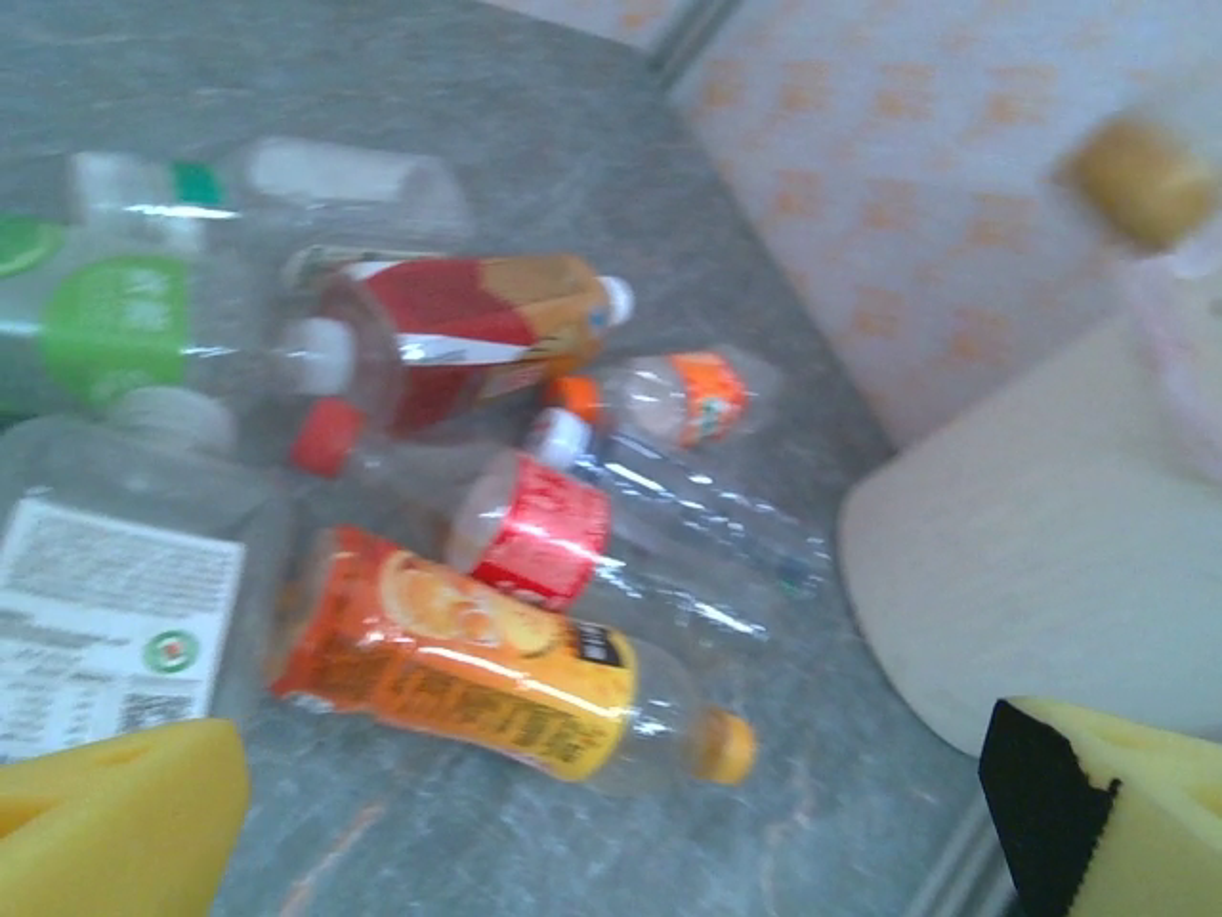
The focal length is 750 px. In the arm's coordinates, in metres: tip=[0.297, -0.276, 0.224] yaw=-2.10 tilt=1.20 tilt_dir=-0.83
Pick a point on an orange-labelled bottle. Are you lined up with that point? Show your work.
Orange-labelled bottle: at (461, 660)
Going straight down, the gripper lands at: (207, 904)
Gap right in the image ≈ 0.047 m
Gap up in the image ≈ 0.070 m
Image right, in the arm's axes = (cos(yaw), sin(yaw)) = (cos(-2.10), sin(-2.10)) = (-0.505, -0.863)
Image up, in the arm's axes = (-sin(yaw), cos(yaw)) = (0.863, -0.505)
Move = gap right × image right + gap up × image up = 0.047 × (-0.505, -0.863) + 0.070 × (0.863, -0.505) = (0.037, -0.076) m
Target = tip + move = (0.297, -0.276) + (0.037, -0.076) = (0.334, -0.352) m
Length of the move = √(0.037² + (-0.076)²) = 0.085 m
Lined up (within 0.02 m)? 0.085 ≥ 0.02, so no
